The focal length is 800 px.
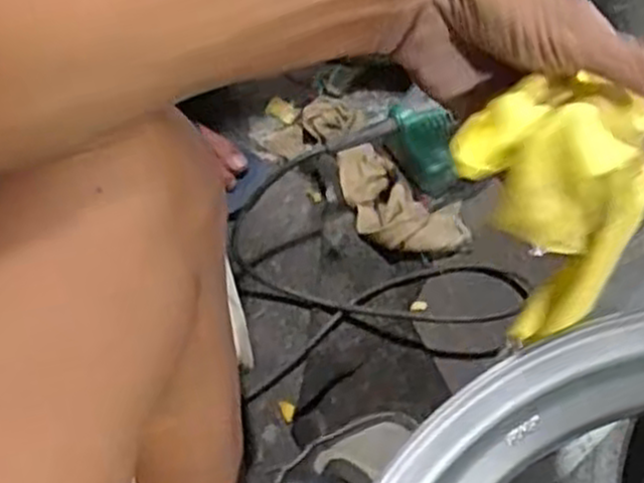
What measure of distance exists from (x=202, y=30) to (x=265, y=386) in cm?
49.7

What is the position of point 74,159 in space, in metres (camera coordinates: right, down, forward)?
(-0.096, -0.032, 0.313)

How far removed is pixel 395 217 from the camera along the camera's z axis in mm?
804

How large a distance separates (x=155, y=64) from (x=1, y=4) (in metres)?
0.058

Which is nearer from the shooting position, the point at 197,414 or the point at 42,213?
the point at 42,213

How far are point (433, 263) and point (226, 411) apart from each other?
39.8 cm

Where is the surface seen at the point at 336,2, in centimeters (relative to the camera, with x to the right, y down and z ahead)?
(0.6, -9.9, 32.8)

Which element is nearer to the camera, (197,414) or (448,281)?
(197,414)

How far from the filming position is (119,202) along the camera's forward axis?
1.049 feet

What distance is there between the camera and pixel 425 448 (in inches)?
15.51

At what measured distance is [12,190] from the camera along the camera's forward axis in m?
0.314

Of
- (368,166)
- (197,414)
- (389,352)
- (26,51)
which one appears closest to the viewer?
(26,51)

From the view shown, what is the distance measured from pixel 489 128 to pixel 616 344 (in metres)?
0.126

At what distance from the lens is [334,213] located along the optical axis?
32.24 inches

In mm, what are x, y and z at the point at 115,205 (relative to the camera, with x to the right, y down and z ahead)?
(-82, -14, 320)

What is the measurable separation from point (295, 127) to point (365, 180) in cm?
11.8

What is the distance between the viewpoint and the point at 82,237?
0.318 m

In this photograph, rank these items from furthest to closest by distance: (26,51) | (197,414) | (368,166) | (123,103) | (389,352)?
(368,166)
(389,352)
(197,414)
(123,103)
(26,51)

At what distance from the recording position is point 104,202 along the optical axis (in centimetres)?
32.0

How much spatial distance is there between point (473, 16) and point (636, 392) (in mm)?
202

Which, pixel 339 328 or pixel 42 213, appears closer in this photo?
pixel 42 213

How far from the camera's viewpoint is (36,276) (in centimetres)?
31.6

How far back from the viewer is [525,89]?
0.338m
